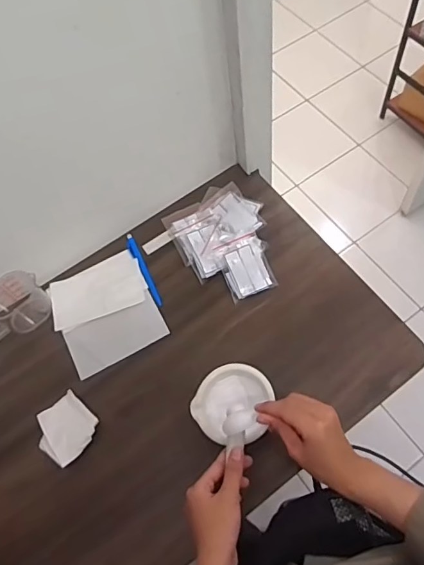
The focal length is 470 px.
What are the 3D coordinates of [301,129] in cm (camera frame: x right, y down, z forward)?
(37.7, -63.9, 193.2)

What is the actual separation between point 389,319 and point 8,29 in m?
0.65

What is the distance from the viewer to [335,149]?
1.85 meters

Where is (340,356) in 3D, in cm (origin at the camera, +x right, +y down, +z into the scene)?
(18.0, 10.4, 65.5)

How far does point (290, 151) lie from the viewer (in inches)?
76.01

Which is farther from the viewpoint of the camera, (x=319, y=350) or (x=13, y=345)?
(x=13, y=345)

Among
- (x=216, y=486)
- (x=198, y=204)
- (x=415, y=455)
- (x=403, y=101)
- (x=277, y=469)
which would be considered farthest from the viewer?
(x=403, y=101)

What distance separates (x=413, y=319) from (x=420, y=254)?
0.24 m

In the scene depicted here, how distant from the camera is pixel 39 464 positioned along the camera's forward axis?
648 mm

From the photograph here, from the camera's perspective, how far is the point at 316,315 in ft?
2.24

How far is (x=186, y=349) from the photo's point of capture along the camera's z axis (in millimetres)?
696

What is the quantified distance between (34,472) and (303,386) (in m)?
0.37

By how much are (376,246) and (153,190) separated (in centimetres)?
105.7

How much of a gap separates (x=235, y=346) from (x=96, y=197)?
315mm

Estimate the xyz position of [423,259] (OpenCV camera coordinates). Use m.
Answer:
(0.726, -0.080, 1.577)

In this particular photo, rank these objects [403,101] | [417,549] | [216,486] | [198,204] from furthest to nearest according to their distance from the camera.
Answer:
[403,101], [198,204], [216,486], [417,549]

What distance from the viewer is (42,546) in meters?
0.60

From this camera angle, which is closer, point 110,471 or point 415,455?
point 110,471

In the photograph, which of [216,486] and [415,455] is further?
[415,455]

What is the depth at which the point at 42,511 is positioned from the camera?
61.6 cm

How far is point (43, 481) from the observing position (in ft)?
2.08

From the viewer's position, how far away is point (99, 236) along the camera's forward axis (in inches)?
30.21

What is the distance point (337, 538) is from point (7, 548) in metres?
0.40
